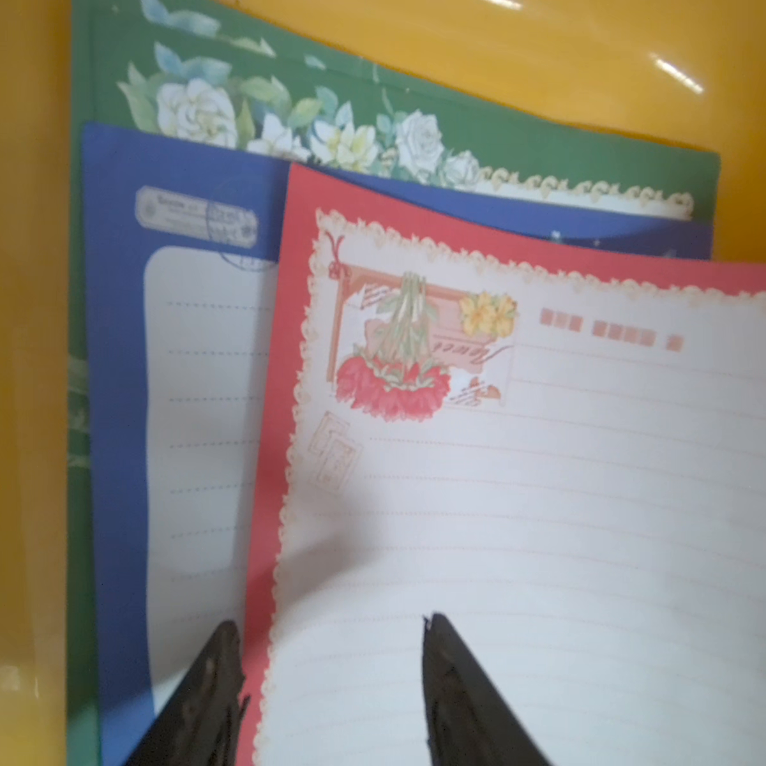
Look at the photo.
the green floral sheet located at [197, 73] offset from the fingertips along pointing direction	0.039 metres
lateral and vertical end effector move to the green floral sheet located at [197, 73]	left 0.027 metres, up 0.102 metres
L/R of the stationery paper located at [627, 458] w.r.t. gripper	right
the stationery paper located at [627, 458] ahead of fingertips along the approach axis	0.030 metres
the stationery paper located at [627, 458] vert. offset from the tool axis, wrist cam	up 0.023 metres
